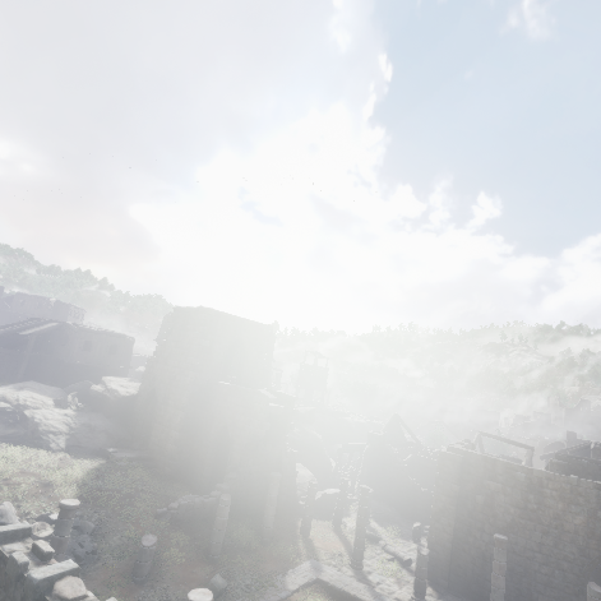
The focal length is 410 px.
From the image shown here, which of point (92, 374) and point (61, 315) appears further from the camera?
point (61, 315)

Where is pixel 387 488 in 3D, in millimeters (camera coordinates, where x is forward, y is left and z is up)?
(34038, -7299, -15606)

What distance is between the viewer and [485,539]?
2062cm

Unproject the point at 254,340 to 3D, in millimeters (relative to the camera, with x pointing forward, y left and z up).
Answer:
(30327, 3272, -2936)

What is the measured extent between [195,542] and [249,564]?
2.66 m

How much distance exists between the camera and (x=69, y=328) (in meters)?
37.1

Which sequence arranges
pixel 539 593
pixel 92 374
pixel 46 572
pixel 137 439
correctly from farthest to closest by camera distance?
pixel 92 374 > pixel 137 439 > pixel 539 593 > pixel 46 572

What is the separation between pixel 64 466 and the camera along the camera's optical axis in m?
22.6

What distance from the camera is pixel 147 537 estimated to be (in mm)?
16636

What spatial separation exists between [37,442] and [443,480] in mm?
23143

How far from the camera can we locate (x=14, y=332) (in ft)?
121

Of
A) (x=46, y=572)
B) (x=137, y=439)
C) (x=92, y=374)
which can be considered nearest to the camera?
(x=46, y=572)

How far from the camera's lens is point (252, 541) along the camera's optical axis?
20.7 m

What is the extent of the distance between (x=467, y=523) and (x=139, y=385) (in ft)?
75.1

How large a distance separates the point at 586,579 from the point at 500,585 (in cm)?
432

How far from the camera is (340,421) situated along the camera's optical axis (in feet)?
194

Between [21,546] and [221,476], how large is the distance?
19.6 m

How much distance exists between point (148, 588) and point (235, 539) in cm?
546

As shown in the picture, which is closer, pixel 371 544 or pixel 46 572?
pixel 46 572

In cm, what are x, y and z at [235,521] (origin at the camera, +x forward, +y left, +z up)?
(2243, 338, -1178)

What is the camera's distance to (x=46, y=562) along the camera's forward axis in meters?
9.34

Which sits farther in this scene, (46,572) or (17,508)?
(17,508)

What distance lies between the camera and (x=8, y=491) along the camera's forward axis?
18358mm
